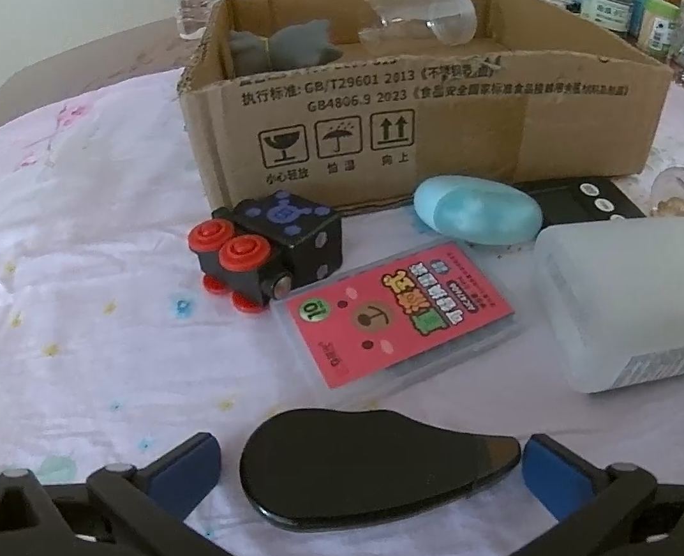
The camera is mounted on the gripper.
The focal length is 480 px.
<question>What's the spatial distance between pixel (666, 318) and the open cardboard box at (423, 107)? Report lengths in centimeters. Tell me briefly.</question>
<answer>Around 13.2 cm, point to point.</answer>
<question>In this picture, how far from the camera is pixel (321, 58)? Report lengths in centimeters. Tell me briefly.</question>
<answer>28.7 cm, roughly.</answer>
<question>Estimate the distance from the camera to the black toy engine at (270, 254). Report lengths in centimeters. Answer in a sentence.</question>
<answer>It's roughly 17.6 cm from the lens.</answer>
<question>Pixel (63, 45) or the light-blue case at (477, 209), which one's closer? Answer in a sentence.</question>
<answer>The light-blue case at (477, 209) is closer to the camera.</answer>
<question>Which object lies further away from the lens, the pink card case at (397, 318) or pixel (50, 277)? Tell me briefly.</question>
<answer>Pixel (50, 277).</answer>
